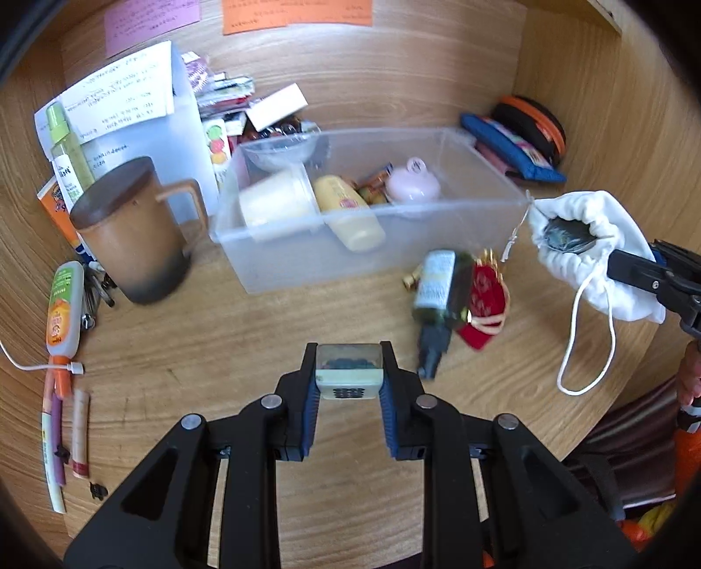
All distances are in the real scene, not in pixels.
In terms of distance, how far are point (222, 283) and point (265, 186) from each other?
94mm

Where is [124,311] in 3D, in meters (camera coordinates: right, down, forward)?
(-0.225, 0.023, 0.199)

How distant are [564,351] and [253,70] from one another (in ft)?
1.473

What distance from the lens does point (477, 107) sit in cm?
38.7

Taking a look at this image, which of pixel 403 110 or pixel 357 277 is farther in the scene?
pixel 403 110

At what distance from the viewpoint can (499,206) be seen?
0.189 metres

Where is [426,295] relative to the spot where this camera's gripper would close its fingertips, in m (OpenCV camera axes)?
(0.053, -0.030, 0.048)

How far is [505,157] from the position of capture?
33.6cm

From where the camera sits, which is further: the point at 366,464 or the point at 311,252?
the point at 311,252

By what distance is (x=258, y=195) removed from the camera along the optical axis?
212 mm

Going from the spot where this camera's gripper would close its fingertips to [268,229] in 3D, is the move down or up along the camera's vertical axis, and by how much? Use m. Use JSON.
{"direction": "up", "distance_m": 0.073}

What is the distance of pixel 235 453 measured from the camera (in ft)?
0.179

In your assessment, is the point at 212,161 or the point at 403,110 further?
the point at 403,110

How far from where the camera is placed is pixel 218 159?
0.253 metres

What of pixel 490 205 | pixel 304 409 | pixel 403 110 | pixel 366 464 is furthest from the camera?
pixel 403 110

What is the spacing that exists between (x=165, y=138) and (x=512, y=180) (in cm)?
48.5

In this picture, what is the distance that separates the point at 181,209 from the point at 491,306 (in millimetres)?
342

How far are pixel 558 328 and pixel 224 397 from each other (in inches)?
11.24

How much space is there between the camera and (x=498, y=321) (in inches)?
7.58

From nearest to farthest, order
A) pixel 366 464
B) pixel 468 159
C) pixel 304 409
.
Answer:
pixel 304 409, pixel 366 464, pixel 468 159

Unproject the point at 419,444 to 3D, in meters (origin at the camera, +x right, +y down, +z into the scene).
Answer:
(0.020, 0.044, 0.065)

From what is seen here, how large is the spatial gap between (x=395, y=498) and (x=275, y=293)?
17.8 centimetres

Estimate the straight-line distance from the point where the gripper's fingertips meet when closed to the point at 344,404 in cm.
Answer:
4.7

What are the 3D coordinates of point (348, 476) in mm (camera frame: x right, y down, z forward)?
(0, 109, 129)

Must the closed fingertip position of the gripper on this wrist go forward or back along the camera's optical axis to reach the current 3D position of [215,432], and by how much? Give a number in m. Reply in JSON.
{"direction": "back", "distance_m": 0.063}

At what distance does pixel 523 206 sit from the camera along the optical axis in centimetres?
19.4

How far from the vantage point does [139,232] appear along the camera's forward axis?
15.7cm
